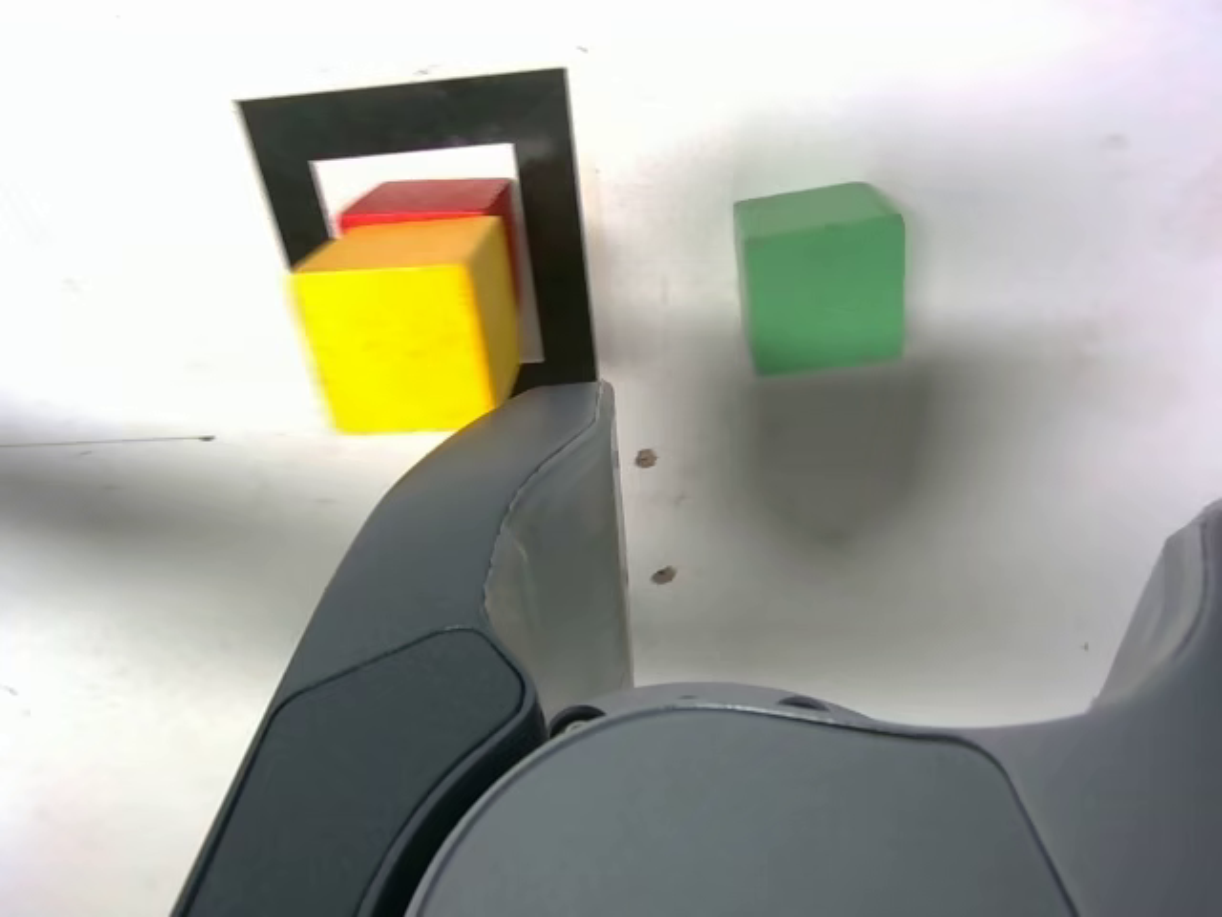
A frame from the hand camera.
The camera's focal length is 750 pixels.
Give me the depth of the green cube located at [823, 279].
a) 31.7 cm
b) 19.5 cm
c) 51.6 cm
b)
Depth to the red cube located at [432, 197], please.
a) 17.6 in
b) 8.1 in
b)
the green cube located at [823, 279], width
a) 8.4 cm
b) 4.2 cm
b)
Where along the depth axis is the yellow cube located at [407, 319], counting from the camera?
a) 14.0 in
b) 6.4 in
b)
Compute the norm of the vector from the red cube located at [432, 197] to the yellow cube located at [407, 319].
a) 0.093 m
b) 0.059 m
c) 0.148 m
b)
